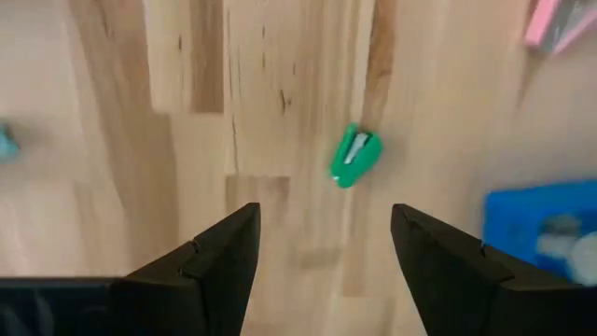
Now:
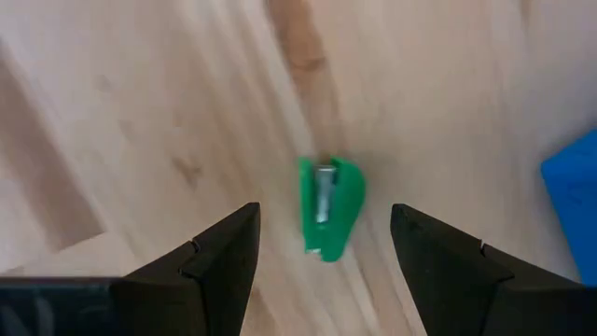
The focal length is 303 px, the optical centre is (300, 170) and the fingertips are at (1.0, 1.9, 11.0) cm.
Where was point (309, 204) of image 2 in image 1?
[343, 150]
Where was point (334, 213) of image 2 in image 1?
[356, 160]
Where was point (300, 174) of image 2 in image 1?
[347, 131]
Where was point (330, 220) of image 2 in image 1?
[352, 164]
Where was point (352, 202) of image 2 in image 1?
[369, 158]
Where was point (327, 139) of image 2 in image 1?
[371, 118]
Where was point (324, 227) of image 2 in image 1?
[346, 166]
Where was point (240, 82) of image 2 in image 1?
[337, 66]
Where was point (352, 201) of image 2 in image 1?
[369, 158]
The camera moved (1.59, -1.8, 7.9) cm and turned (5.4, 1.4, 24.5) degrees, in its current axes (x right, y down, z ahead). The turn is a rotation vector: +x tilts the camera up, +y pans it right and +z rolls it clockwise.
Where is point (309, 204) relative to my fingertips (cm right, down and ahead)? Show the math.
In image 1: (343, 150)
Lens distortion: small
Without the rotation = (343, 150) rotated by (-5.4, -1.4, -24.5) degrees = (329, 163)
Shift in y = 163 − 204 = -41 px
Pixels from centre = 163 − 170 = -7 px
Depth = (focal length × move down − pixels from centre × move ahead) ÷ shift = (303 × (-1.8) − (-7) × 7.9) ÷ (-41) = (-545.4 − (-55.3)) ÷ (-41) = -490.1 ÷ (-41) = 12.0 cm
Right of the camera = (x − centre x) × depth ÷ focal length = (309 − 300) × 12.0 ÷ 303 = 0.4 cm
Down from the camera = (y − centre y) × depth ÷ focal length = (204 − 170) × 12.0 ÷ 303 = 1.3 cm
From the fingertips = (right, down, depth) − fingertips = (0.4, 1.3, 12.0) − (1.0, 1.9, 11.0) = (-0.6, -0.6, 1.0) cm
Between the fingers? maybe
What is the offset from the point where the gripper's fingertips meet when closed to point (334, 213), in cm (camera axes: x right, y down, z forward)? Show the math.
In image 1: (356, 160)
Lens distortion: small
Without the rotation = (356, 160) rotated by (-5.4, -1.4, -24.5) degrees = (345, 167)
Shift in y = 167 − 213 = -46 px
Pixels from centre = 167 − 170 = -3 px
Depth = (focal length × move down − pixels from centre × move ahead) ÷ shift = (303 × (-1.8) − (-3) × 7.9) ÷ (-46) = (-545.4 − (-23.7)) ÷ (-46) = -521.7 ÷ (-46) = 11.3 cm
Right of the camera = (x − centre x) × depth ÷ focal length = (334 − 300) × 11.3 ÷ 303 = 1.3 cm
Down from the camera = (y − centre y) × depth ÷ focal length = (213 − 170) × 11.3 ÷ 303 = 1.6 cm
From the fingertips = (right, down, depth) − fingertips = (1.3, 1.6, 11.3) − (1.0, 1.9, 11.0) = (0.3, -0.3, 0.3) cm
Between the fingers? yes
